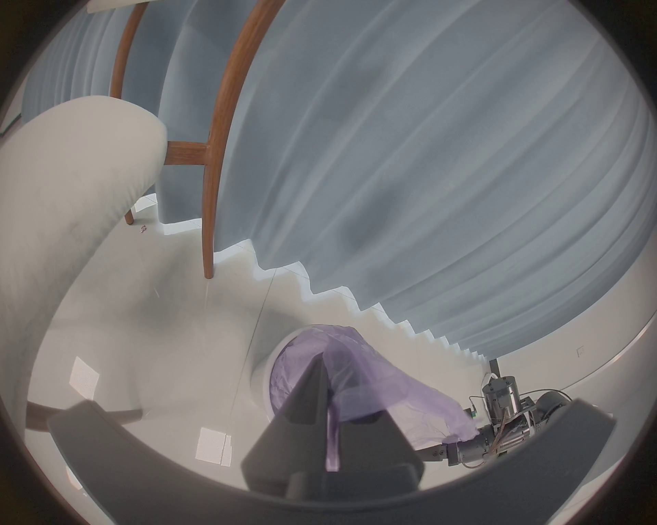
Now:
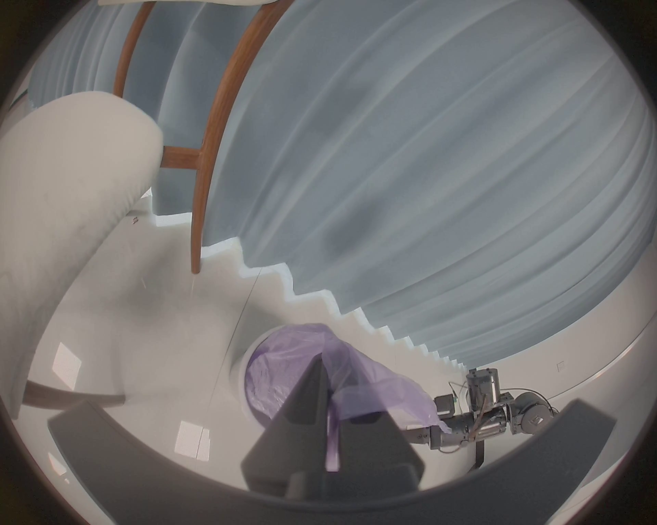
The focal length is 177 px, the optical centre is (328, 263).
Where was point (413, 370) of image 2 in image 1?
[435, 364]
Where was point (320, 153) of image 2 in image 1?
[333, 141]
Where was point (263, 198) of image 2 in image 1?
[274, 195]
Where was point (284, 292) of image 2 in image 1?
[301, 292]
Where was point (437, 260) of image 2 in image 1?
[458, 247]
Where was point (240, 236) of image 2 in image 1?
[252, 238]
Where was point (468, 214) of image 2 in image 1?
[486, 198]
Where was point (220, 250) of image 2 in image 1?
[233, 254]
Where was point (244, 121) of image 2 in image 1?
[251, 114]
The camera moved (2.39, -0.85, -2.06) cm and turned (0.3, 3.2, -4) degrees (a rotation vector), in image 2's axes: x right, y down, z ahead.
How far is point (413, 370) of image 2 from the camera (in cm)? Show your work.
Same point in image 1: (435, 364)
Lens distortion: too large to triangulate
Depth ≈ 88.7 cm
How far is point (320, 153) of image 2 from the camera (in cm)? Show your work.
Same point in image 1: (333, 141)
Lens distortion: too large to triangulate
Depth ≈ 29.9 cm
